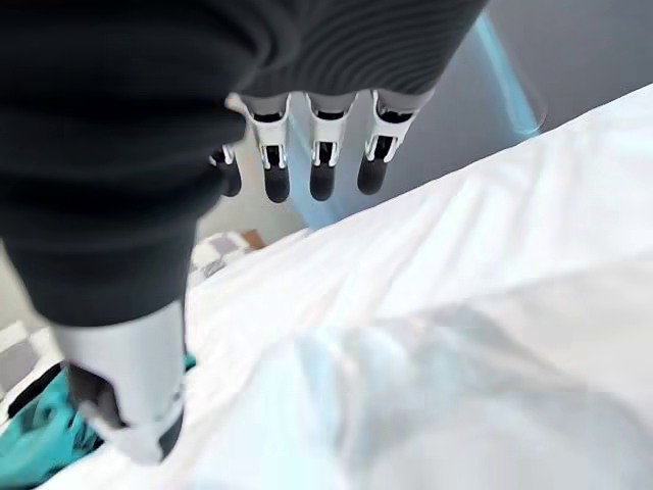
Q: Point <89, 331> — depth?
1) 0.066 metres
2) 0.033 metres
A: 1)
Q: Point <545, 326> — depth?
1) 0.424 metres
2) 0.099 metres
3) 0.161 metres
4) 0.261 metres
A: 3)
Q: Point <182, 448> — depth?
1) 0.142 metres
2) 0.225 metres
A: 2)
